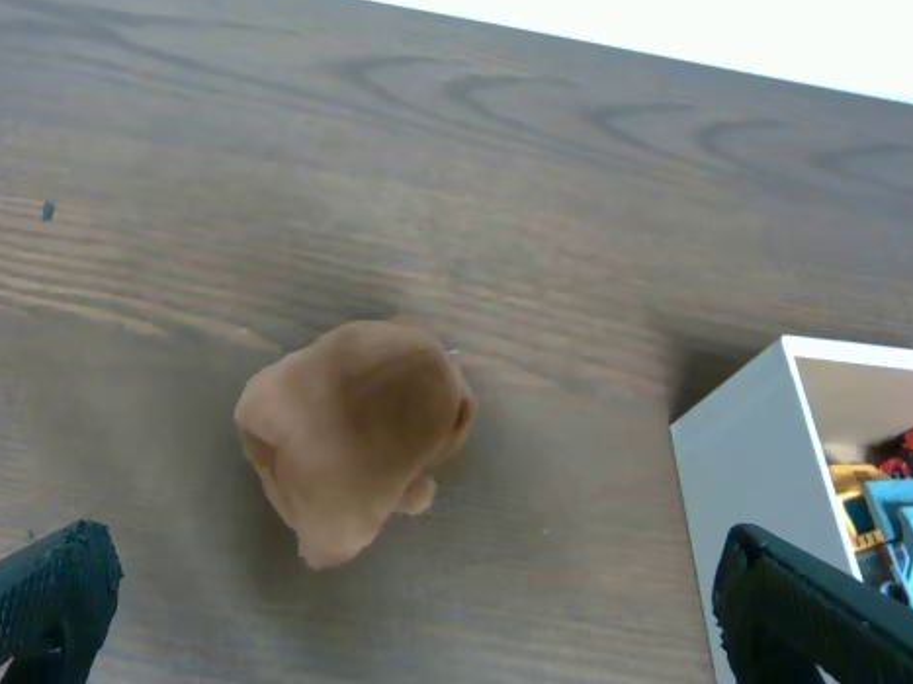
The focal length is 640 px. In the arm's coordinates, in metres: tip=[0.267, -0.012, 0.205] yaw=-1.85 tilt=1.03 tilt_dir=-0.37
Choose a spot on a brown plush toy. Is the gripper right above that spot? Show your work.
Brown plush toy: at (352, 417)
Where the gripper would land: (321, 672)
Error right in the picture ~ 0.001 m
Error up in the picture ~ 0.086 m
Picture right, in the arm's axes = (cos(yaw), sin(yaw)) = (cos(-1.85), sin(-1.85)) = (-0.276, -0.961)
Picture up, in the arm's axes = (-sin(yaw), cos(yaw)) = (0.961, -0.276)
Move = error right * picture right + error up * picture up = 0.001 * (-0.276, -0.961) + 0.086 * (0.961, -0.276) = (0.082, -0.025) m
New position = tip + move = (0.267, -0.012) + (0.082, -0.025) = (0.349, -0.037) m
Distance to move = sqrt(0.082**2 + (-0.025)**2) = 0.086 m
Lined up (within 0.02 m)? 0.086 >= 0.02, so no
